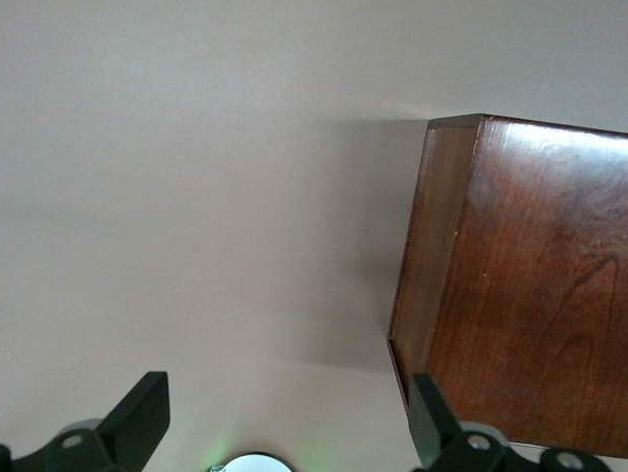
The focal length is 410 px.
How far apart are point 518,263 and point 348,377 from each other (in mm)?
371

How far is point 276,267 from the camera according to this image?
637 millimetres

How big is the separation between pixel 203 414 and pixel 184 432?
0.173 ft

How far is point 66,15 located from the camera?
562 mm

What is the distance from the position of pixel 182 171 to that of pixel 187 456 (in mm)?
507

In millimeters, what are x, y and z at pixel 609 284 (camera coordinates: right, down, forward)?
(296, 49, 406)

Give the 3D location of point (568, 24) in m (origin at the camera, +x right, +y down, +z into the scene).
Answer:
(0.337, -0.280, 0.542)

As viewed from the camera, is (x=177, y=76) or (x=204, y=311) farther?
(x=204, y=311)

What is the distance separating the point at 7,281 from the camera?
2.162ft

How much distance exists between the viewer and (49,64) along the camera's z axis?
22.72 inches

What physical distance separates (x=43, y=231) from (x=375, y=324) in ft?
1.773

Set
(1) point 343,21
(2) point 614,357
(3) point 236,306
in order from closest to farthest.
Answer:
(2) point 614,357, (1) point 343,21, (3) point 236,306

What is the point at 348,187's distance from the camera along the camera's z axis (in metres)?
0.603

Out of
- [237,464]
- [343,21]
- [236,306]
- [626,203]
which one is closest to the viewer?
[626,203]

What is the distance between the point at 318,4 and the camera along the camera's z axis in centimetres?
54.7

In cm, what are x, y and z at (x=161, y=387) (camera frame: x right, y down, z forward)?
(-5.3, 5.3, 14.3)

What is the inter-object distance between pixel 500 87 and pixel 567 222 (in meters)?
0.256

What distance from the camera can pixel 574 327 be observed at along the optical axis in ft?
1.373

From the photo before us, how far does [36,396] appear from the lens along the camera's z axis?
2.324ft

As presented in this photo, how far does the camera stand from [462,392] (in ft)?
1.449

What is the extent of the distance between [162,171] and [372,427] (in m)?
0.544

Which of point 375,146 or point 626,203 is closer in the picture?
point 626,203

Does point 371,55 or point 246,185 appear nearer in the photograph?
point 371,55
